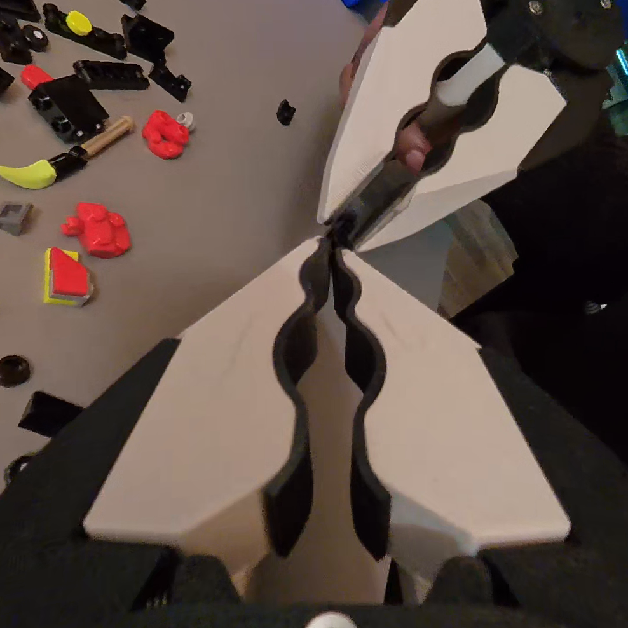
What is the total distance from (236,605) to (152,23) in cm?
21.3

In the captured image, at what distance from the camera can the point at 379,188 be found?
0.317 meters

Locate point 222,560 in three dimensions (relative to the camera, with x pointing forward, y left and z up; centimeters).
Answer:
(6.8, 1.1, -3.2)

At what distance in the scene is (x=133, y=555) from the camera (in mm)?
64

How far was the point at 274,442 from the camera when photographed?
7.7cm

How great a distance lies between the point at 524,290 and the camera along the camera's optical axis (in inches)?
16.61

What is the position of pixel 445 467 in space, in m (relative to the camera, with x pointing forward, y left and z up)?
(0.073, -0.019, -0.022)

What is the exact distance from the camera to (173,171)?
200 mm

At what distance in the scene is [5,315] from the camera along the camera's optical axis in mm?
140

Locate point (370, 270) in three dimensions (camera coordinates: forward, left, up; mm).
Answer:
(118, -14, 10)

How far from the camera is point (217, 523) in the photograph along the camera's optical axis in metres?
0.067

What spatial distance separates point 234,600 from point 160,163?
6.75 inches

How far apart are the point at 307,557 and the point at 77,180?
0.151 meters

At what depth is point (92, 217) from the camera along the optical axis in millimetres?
159

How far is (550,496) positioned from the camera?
6.8 cm
